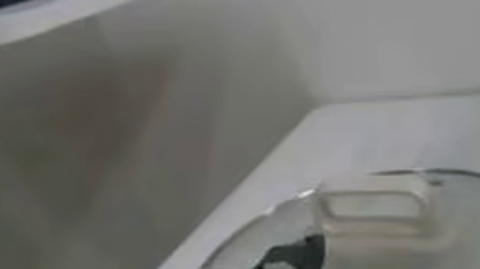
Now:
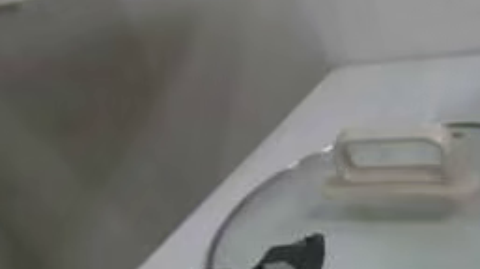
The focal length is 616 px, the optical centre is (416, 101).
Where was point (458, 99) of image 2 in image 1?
[439, 143]
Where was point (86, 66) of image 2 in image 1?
[64, 98]
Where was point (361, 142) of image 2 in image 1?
[340, 194]
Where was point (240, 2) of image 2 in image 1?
[222, 38]
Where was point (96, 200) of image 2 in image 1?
[69, 234]
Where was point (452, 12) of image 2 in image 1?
[435, 53]
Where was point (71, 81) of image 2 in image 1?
[48, 113]
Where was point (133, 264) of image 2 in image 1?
out of view
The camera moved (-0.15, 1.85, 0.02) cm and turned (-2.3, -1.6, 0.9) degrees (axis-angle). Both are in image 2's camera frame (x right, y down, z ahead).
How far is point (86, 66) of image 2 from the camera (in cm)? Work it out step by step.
In image 1: (64, 98)
Lens distortion: small
Without the rotation = (64, 98) rotated by (2.3, 1.6, -0.9) degrees = (86, 79)
Parallax in y = 79 - 66 = 13 px
Pixels from centre = 79 - 101 = -22 px
Depth = (focal length * move down - pixels from centre * move ahead) / parallax = (616 * 1.85 - (-22) * 0.02) / 13 = (1139.6 - (-0.44)) / 13 = 1140.04 / 13 = 87.7 cm
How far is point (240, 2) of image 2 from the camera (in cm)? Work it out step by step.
In image 1: (222, 38)
Lens distortion: small
Without the rotation = (222, 38) rotated by (2.3, 1.6, -0.9) degrees = (239, 16)
Parallax in y = 16 - 2 = 14 px
Pixels from centre = 16 - 101 = -85 px
Depth = (focal length * move down - pixels from centre * move ahead) / parallax = (616 * 1.85 - (-85) * 0.02) / 14 = (1139.6 - (-1.7)) / 14 = 1141.3 / 14 = 81.5 cm
